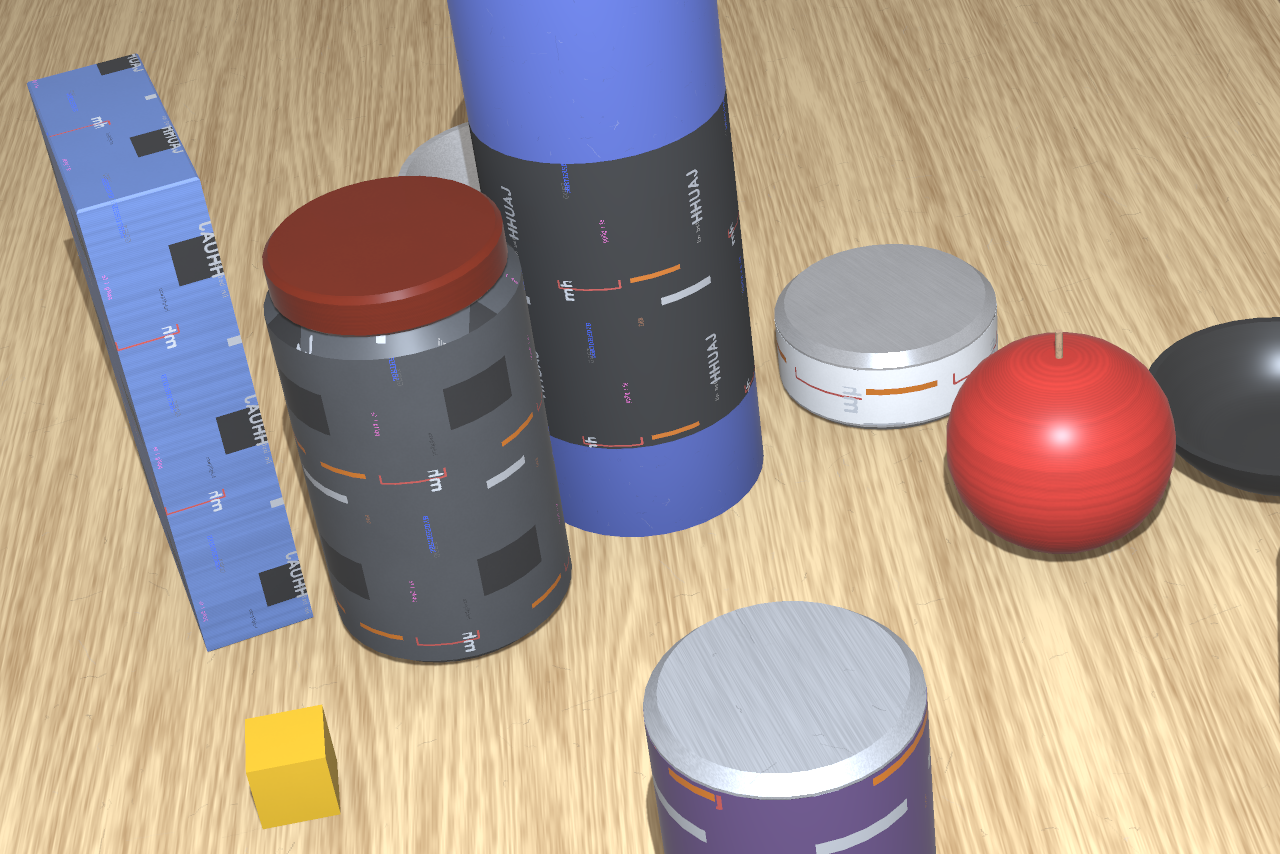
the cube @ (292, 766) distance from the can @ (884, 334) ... 28.1 centimetres
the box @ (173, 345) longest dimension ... 20.4 centimetres
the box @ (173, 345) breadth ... 4.1 centimetres
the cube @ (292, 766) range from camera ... 71.1 centimetres
